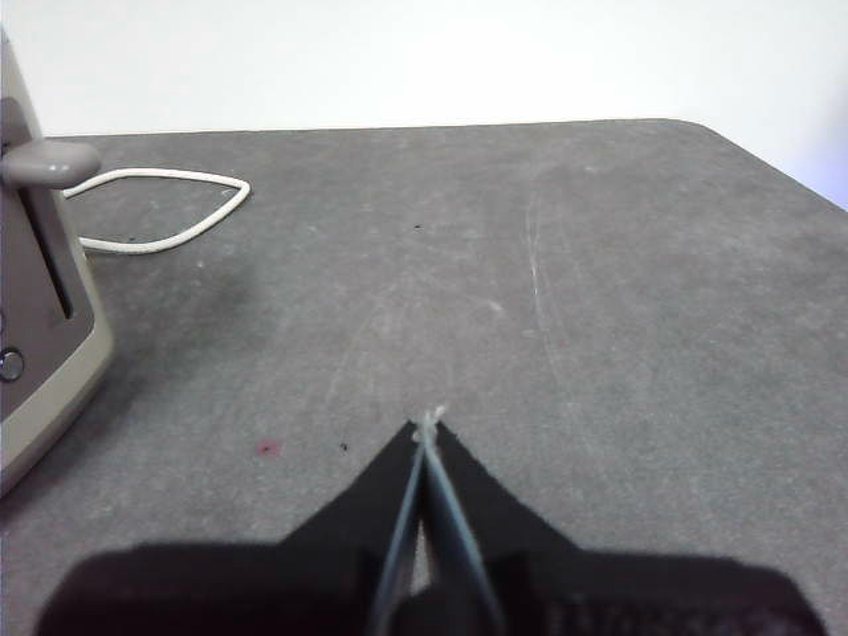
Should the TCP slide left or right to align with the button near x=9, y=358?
The answer is left.
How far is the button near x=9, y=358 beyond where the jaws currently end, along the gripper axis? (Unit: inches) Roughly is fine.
4 inches in the pointing direction.
